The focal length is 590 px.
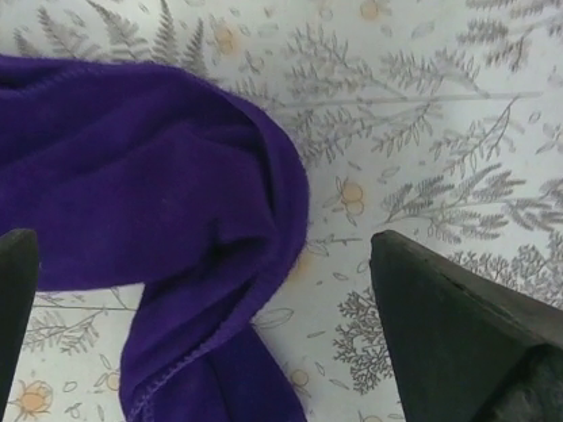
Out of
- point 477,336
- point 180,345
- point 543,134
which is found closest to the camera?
point 477,336

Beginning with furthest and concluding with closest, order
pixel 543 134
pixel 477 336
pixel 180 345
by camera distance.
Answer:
pixel 543 134, pixel 180 345, pixel 477 336

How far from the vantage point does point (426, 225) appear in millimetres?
305

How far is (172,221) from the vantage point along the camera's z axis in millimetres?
302

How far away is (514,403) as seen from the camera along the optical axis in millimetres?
88

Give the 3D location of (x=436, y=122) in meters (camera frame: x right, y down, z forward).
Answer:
(0.077, -0.045, 0.307)

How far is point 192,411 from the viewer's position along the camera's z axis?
0.940ft

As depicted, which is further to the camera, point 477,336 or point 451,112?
point 451,112

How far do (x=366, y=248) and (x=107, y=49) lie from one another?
0.583ft

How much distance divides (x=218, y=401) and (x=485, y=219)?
0.158 meters

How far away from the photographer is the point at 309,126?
1.017 ft

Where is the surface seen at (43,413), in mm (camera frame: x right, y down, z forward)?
(-129, 110, 311)

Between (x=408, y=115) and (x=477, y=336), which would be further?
(x=408, y=115)

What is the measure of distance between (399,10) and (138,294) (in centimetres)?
20.4

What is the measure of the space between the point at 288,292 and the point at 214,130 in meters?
0.092

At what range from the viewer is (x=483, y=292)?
0.107m

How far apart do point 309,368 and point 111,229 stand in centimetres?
12.5

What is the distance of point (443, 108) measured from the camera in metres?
0.307

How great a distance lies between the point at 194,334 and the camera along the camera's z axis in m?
0.287

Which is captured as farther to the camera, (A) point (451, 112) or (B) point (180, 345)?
(A) point (451, 112)

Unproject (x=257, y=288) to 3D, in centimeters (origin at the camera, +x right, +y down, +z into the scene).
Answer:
(-1.3, 3.8, 29.6)

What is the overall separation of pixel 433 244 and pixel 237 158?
0.106m

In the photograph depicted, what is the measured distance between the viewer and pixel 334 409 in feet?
0.999
